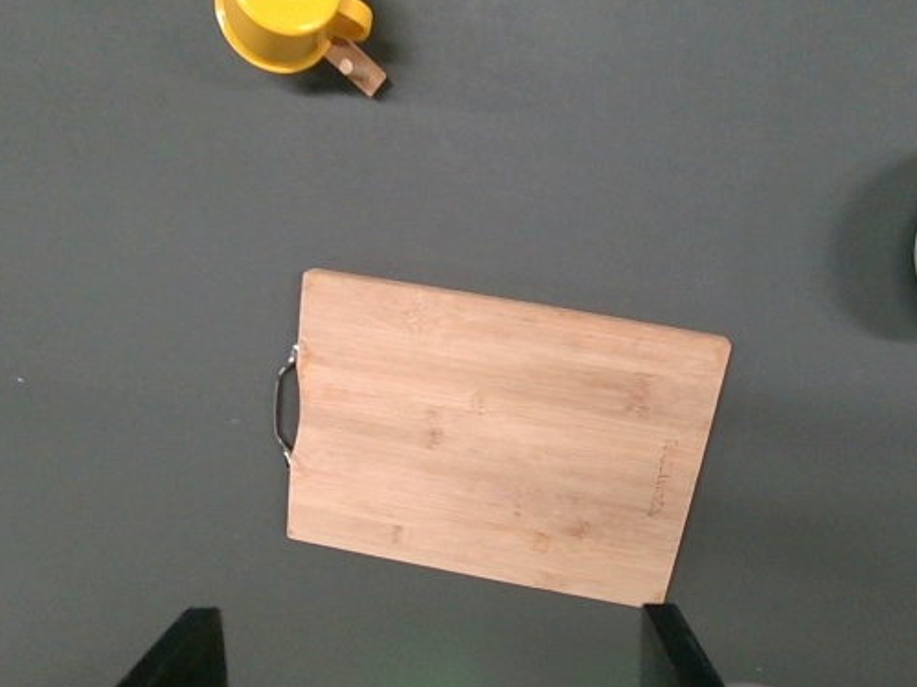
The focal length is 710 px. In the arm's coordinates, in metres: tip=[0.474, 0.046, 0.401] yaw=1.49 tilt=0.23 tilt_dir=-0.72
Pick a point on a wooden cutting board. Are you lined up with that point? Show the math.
Wooden cutting board: pixel (487, 438)
Where the gripper would land: (535, 325)
Gap right in the image ≈ -0.039 m
Gap up in the image ≈ -0.093 m
Image right, in the arm's axes = (cos(yaw), sin(yaw)) = (cos(1.49), sin(1.49)) = (0.081, 0.997)
Image up, in the arm's axes = (-sin(yaw), cos(yaw)) = (-0.997, 0.081)
Move = gap right × image right + gap up × image up = -0.039 × (0.081, 0.997) + (-0.093) × (-0.997, 0.081) = (0.090, -0.046) m
Goal = tip + move = (0.474, 0.046) + (0.090, -0.046) = (0.564, 0.000) m
Distance to move = √(0.090² + (-0.046)²) = 0.101 m
Lined up (within 0.02 m)? 0.101 ≥ 0.02, so no
